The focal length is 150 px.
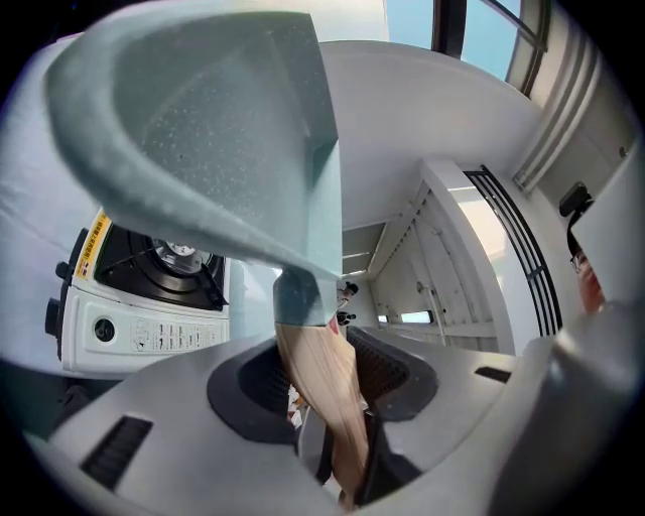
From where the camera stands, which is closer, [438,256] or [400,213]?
[438,256]

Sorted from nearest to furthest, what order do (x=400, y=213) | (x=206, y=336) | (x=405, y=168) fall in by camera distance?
(x=206, y=336)
(x=405, y=168)
(x=400, y=213)

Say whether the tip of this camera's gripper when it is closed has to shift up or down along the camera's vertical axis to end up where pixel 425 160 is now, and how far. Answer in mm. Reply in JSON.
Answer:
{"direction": "up", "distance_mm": 1193}

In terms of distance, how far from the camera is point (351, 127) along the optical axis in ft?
3.602

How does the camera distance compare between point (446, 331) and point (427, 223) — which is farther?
point (427, 223)

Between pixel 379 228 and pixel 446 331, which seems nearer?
pixel 446 331

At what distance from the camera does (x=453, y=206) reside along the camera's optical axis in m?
1.194

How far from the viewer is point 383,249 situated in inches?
143.25

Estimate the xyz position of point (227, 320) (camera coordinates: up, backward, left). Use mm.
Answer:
(-118, -240, 175)

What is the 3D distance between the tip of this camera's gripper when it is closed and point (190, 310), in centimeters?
21.7

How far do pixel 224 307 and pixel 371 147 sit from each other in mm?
1730

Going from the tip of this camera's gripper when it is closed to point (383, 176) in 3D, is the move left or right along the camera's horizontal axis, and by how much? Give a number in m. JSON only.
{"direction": "right", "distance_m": 0.729}

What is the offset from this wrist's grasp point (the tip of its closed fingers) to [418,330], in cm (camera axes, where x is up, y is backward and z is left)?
(-137.2, -239.4, -185.2)

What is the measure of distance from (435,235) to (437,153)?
3.625 feet

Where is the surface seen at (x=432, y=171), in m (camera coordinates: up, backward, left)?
(0.942, -1.337, -1.215)

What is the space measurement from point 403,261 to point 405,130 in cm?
262.7

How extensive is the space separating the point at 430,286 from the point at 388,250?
5.108 ft

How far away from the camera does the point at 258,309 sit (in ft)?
1.608

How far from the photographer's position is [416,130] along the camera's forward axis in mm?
1126

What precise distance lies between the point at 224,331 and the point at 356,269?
185.72 inches

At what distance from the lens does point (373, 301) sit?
14.298 feet

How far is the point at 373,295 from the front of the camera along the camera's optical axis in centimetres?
442.8

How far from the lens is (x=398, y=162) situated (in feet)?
4.881

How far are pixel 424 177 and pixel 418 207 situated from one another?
0.727 m

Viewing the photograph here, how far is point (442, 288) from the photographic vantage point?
1.888 m

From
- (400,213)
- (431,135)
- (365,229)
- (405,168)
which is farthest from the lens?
(365,229)

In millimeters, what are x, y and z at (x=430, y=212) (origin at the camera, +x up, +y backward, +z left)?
(655, -1906, -1576)
